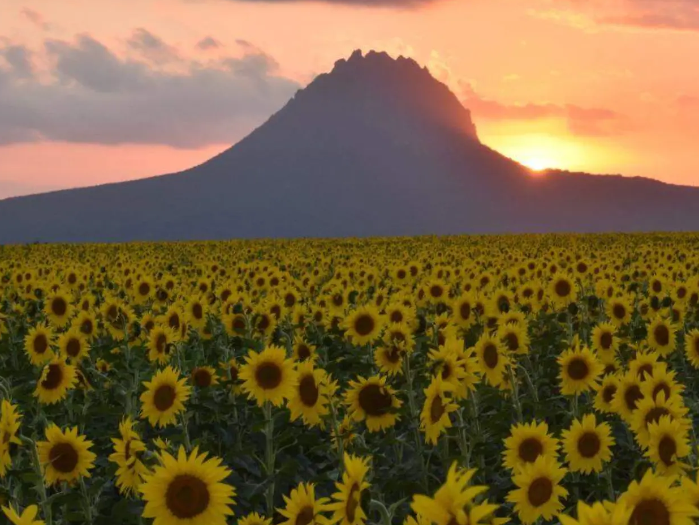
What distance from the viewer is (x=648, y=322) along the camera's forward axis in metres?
15.3

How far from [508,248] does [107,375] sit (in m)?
31.3

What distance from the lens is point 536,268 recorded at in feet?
66.2

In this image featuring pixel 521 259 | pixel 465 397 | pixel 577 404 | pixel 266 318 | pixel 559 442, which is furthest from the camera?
pixel 521 259

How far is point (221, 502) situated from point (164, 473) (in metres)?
0.33

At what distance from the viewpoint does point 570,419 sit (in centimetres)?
1067

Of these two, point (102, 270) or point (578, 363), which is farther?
point (102, 270)

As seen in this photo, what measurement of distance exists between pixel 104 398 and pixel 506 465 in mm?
6718

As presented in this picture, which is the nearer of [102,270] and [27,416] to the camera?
[27,416]

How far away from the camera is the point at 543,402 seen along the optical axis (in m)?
11.7

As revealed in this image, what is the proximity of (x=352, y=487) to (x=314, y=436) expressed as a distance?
5502mm

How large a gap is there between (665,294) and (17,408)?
10.3 meters

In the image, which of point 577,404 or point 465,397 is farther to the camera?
point 577,404

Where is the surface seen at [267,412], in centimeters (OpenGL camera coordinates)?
(-75, -137, -918)

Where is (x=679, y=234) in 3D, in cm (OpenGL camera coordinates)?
(2229, 191, -6702)

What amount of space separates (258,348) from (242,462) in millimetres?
3806

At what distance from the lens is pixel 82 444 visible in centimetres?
741

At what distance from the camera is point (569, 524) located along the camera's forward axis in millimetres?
3014

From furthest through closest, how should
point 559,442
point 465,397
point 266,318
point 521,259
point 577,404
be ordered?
point 521,259 > point 266,318 > point 577,404 > point 465,397 > point 559,442

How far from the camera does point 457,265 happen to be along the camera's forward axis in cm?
2630

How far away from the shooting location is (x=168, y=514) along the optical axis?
5.17 meters

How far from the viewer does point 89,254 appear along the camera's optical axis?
44484mm

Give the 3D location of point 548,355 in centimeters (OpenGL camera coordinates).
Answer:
(277, -130, -1391)
